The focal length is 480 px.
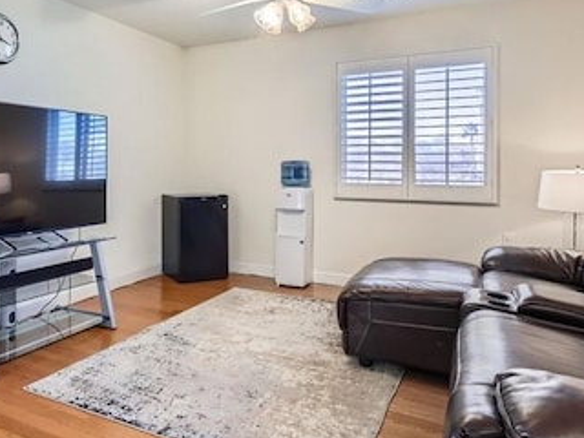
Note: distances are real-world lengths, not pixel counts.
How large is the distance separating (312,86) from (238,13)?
1.09 metres

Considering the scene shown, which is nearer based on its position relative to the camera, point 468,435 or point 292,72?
point 468,435

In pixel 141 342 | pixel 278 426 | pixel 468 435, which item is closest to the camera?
pixel 468 435

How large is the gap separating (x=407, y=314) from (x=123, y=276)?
9.19ft

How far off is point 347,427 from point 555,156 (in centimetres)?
299

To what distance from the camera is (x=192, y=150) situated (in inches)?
214

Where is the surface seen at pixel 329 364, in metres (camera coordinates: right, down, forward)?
(0.18, 0.84, 3.04)

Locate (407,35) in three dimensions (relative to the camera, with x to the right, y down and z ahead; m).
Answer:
(1.00, -1.67, 4.47)

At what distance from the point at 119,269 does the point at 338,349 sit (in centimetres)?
233

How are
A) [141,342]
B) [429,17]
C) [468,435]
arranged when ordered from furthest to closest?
[429,17]
[141,342]
[468,435]

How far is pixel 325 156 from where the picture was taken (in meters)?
4.87

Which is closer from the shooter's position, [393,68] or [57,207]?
[57,207]

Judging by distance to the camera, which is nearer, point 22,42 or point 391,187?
point 22,42

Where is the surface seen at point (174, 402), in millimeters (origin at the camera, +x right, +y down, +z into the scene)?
(-608, 908, 2446)

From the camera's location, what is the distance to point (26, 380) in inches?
101

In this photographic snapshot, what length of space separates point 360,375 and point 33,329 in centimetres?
224

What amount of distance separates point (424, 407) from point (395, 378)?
305 mm

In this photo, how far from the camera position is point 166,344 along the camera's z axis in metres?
3.19

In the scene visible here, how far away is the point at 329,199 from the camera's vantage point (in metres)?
4.90

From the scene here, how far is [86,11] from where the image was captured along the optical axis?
3.85m

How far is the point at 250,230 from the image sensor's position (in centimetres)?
524

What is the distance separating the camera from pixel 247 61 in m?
5.02

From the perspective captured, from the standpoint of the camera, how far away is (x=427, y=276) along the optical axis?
3173 millimetres
